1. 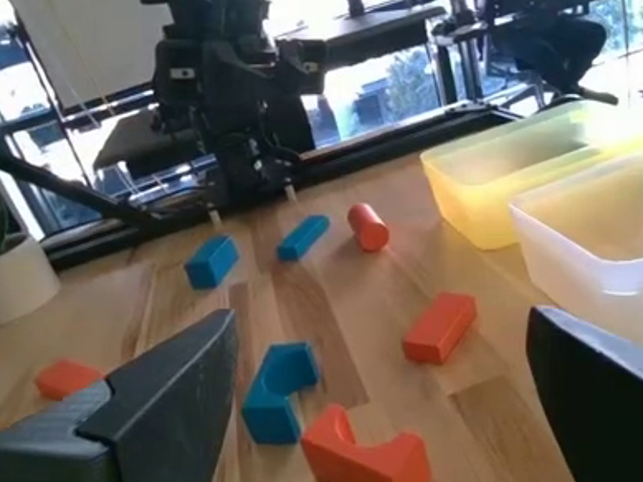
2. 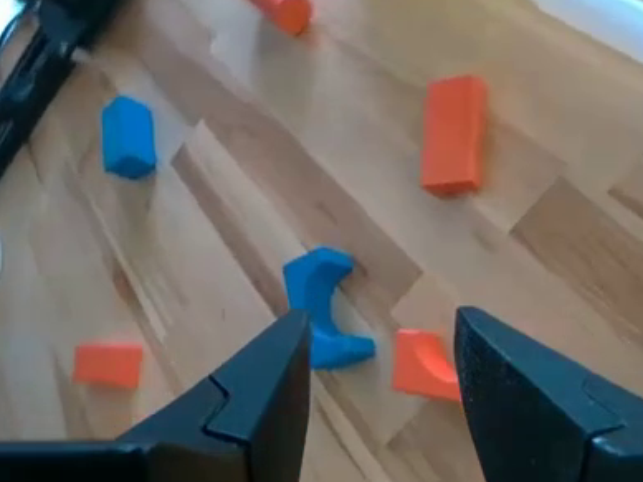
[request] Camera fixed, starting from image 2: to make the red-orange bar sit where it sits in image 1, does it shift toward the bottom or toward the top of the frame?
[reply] Toward the bottom.
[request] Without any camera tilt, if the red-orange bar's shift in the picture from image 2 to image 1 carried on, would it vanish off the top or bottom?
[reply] Bottom.
